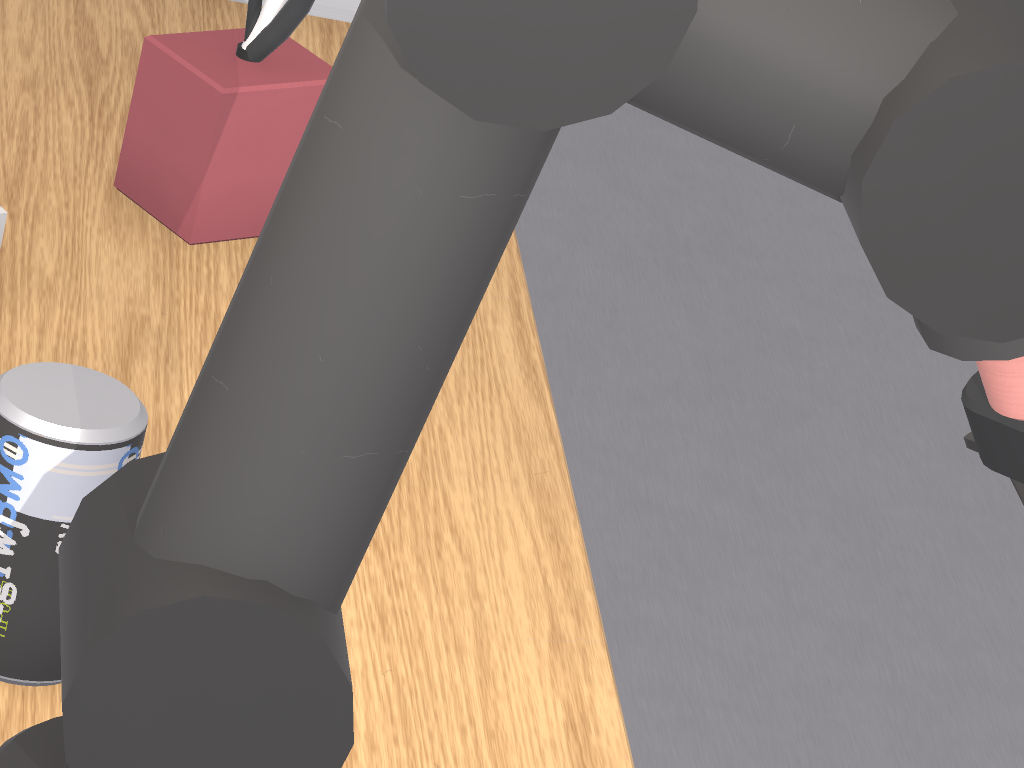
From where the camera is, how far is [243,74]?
7.043ft

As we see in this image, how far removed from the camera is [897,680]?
367.0 centimetres

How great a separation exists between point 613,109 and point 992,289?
0.506ft

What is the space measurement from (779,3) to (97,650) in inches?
13.34

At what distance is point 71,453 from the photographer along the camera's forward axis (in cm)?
167.4

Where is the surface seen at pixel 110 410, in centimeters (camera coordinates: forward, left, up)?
(169.5, 16.4, -1.1)

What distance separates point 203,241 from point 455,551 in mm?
315

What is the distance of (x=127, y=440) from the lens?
5.531ft

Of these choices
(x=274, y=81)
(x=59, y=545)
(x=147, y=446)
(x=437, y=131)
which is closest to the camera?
(x=437, y=131)

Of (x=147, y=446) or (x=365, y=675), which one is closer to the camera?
(x=365, y=675)

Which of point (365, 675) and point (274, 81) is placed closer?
point (365, 675)

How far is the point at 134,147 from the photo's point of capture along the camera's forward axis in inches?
86.00

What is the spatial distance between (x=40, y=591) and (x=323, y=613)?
20.9cm

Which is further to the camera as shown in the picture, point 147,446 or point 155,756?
point 147,446

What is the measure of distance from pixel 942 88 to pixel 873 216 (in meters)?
0.052

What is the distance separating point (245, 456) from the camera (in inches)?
59.01

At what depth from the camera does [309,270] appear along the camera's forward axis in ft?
4.835

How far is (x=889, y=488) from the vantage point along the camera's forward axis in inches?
158.41

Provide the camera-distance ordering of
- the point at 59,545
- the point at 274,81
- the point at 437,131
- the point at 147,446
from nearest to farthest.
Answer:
the point at 437,131 → the point at 59,545 → the point at 147,446 → the point at 274,81

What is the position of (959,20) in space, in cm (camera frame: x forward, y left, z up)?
(147.0, -15.8, 12.9)

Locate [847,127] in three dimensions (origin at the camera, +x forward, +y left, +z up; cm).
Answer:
(145.6, -11.8, 9.0)

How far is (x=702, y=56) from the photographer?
1440 millimetres

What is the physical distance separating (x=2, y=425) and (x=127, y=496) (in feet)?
0.400
